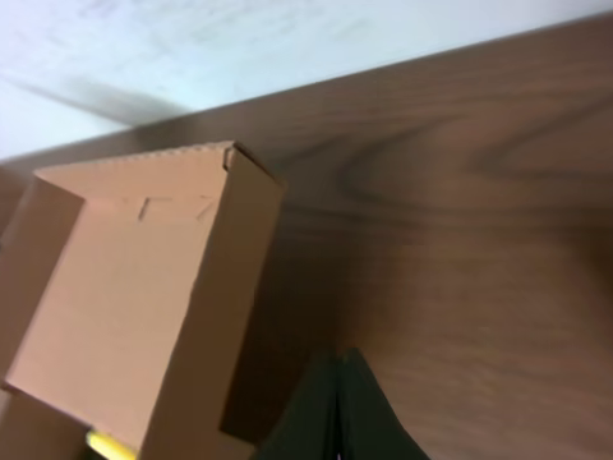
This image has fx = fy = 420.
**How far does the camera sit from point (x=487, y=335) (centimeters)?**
I'd say 21.6cm.

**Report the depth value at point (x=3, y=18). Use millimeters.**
About 413mm.

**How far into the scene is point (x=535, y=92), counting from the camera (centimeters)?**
It's about 25.2cm away.

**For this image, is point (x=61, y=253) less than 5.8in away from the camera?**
No

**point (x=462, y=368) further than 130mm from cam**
Yes

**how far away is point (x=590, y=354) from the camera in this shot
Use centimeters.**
About 18.6cm.

